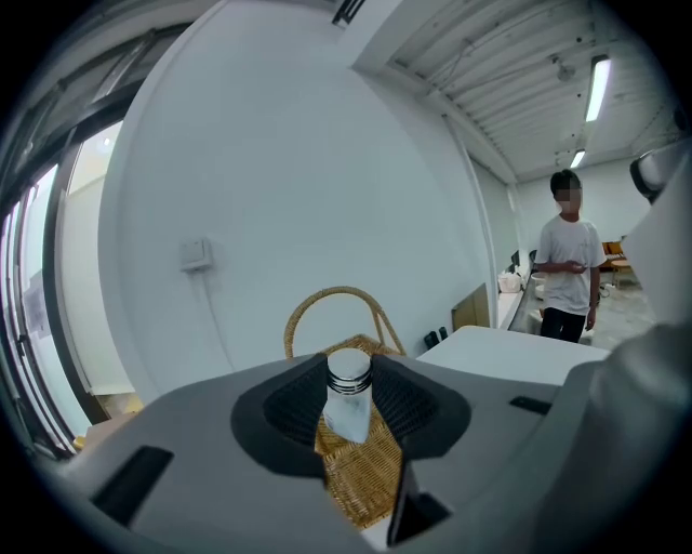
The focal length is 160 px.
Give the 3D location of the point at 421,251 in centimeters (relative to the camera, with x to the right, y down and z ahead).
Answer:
(35.5, -11.3, 75.2)

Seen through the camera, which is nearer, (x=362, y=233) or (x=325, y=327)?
(x=325, y=327)

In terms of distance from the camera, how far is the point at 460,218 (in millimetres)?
986

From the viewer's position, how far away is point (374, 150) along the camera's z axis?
0.66 metres

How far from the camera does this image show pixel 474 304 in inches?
38.99

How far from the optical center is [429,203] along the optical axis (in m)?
0.82

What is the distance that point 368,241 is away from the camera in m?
0.61

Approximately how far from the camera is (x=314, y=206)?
1.708 ft

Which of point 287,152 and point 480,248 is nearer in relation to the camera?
point 287,152

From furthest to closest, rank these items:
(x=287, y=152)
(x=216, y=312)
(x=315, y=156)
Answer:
(x=315, y=156), (x=287, y=152), (x=216, y=312)

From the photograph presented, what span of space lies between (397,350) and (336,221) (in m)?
0.58

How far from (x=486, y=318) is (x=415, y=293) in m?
0.97

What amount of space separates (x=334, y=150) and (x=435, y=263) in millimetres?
718

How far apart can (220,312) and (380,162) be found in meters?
0.86

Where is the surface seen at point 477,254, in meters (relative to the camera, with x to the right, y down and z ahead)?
(1.026, -0.158, 1.095)

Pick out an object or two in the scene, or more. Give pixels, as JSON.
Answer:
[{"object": "small white bottle", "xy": [348, 394]}, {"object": "basket", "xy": [362, 480]}, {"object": "person", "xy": [563, 260]}]

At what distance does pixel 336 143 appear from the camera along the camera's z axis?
1.872ft

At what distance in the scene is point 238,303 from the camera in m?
0.41
